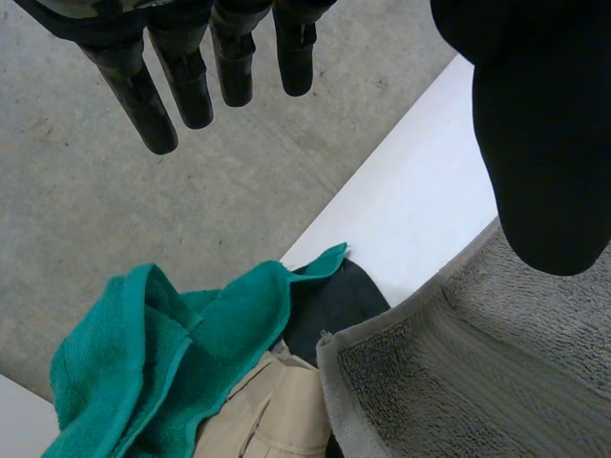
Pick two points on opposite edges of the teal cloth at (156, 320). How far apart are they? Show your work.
True size ≈ 14.4 cm
Opposite edges: (108, 282), (236, 382)
Size in the image = sqrt((236 - 108)^2 + (382 - 282)^2) = 162 px
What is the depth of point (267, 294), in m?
0.381
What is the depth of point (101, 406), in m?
0.298
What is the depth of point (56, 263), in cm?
57.5
